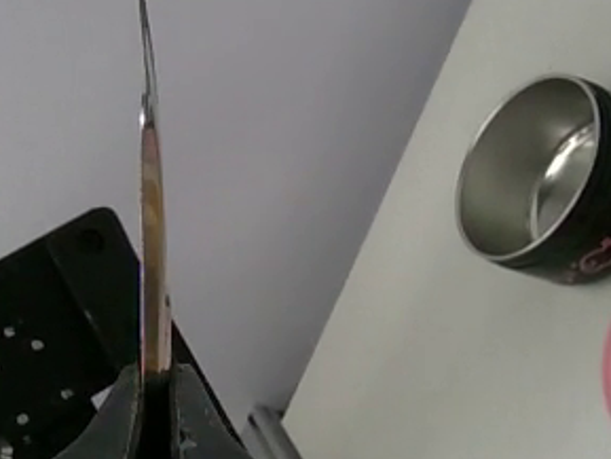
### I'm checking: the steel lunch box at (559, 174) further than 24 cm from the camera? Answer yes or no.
yes

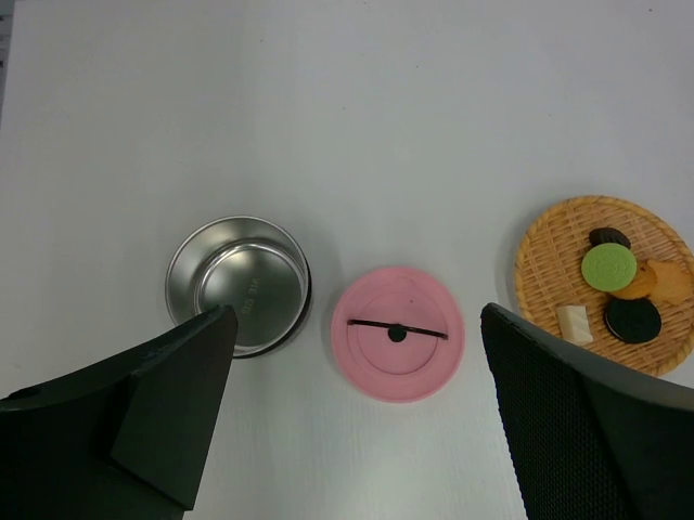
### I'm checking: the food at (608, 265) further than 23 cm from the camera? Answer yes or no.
yes

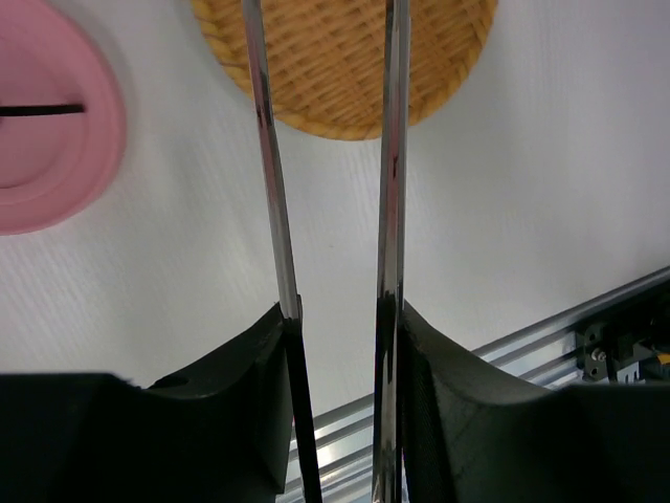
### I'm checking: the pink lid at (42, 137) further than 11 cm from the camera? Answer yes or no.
yes

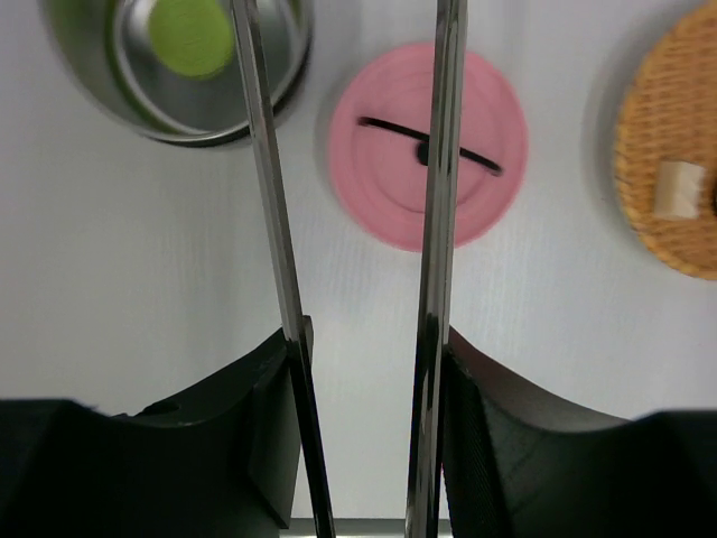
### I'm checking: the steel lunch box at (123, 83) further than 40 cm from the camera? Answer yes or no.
no

